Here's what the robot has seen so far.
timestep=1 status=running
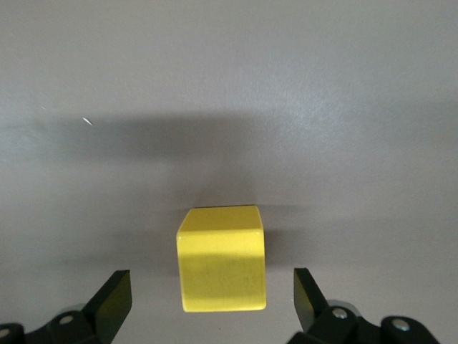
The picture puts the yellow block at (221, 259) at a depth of 6.2 inches.
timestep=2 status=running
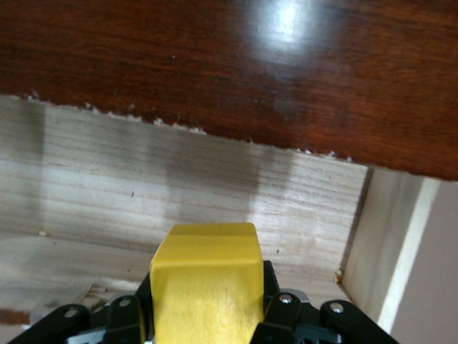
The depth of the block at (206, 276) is 4.7 inches.
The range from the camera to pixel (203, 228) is 6.1 inches.
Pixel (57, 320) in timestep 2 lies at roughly 4.0 inches from the camera.
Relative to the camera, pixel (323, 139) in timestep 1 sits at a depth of 7.7 inches.
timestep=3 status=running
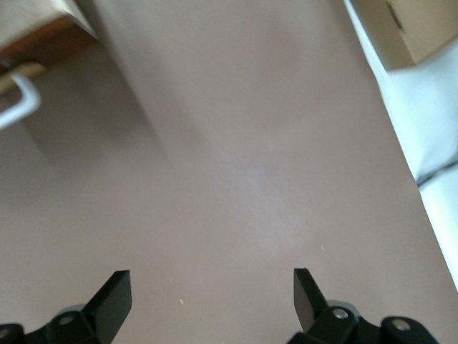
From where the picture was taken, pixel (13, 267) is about 17.9 inches away.
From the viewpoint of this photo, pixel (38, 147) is 16.9 inches away.
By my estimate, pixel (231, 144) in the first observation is 7.8 inches from the camera.
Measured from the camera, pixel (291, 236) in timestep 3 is 20.1 inches away.
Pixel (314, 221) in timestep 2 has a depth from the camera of 8.3 inches.
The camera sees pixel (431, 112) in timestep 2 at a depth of 4.4 inches.
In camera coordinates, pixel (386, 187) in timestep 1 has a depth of 7.9 inches.
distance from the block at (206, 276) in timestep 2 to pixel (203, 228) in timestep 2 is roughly 1.5 inches
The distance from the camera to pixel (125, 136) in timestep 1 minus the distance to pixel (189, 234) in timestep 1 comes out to 1.6 inches.
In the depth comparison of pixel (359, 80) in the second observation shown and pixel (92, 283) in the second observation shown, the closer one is pixel (359, 80) in the second observation shown.
